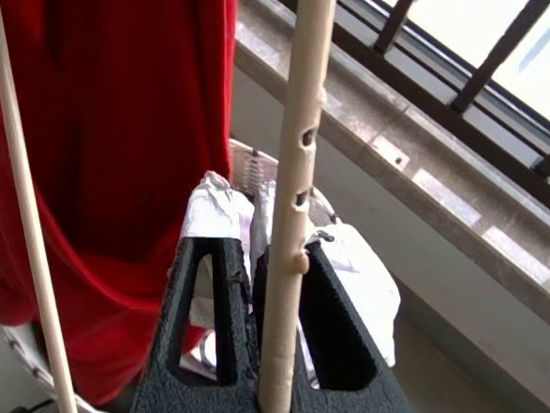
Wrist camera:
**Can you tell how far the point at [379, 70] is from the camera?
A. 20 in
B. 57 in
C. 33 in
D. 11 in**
C

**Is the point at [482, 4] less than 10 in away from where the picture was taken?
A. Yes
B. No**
B

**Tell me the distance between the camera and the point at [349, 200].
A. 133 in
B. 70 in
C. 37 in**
C

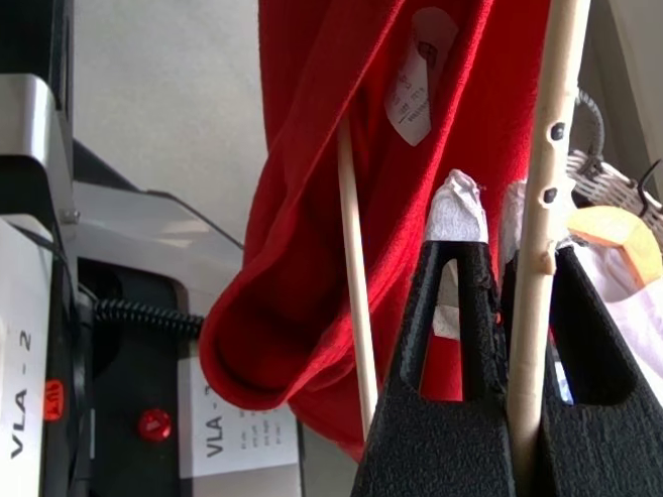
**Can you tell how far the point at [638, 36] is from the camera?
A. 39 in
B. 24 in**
A

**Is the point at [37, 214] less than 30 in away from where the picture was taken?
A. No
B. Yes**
B

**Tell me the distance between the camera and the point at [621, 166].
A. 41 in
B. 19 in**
A

